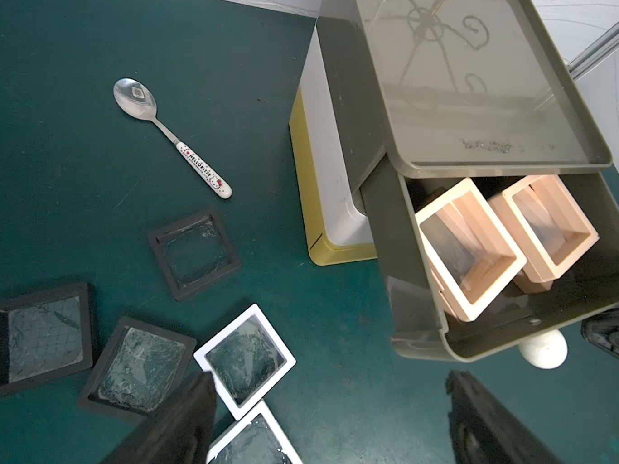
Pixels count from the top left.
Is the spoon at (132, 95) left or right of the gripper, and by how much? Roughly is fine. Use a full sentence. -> The side offset from the fingertips to the spoon works out to 9 inches left.
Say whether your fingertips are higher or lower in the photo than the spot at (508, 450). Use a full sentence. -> The fingertips are higher in the photo.
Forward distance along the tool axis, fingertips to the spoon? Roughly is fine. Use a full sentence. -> The fingertips would come level with the spoon after a forward move of 12 inches.
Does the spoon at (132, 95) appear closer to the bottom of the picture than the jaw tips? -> No.
